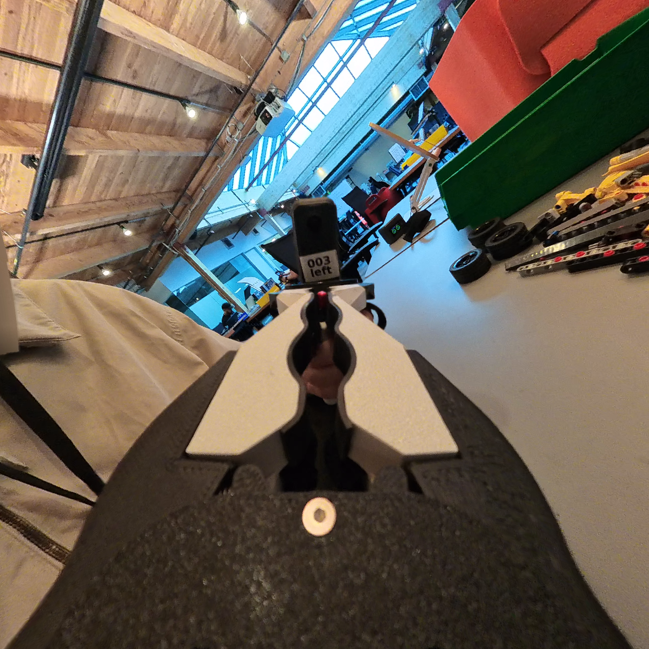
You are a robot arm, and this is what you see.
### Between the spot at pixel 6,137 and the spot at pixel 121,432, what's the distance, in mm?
~3852 mm

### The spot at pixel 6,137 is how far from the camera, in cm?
~247.5 cm

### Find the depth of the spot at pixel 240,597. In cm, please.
~4.0 cm

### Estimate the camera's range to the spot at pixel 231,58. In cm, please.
~373.2 cm

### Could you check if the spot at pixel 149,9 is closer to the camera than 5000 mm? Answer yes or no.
yes

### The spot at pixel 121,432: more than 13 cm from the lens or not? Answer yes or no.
yes

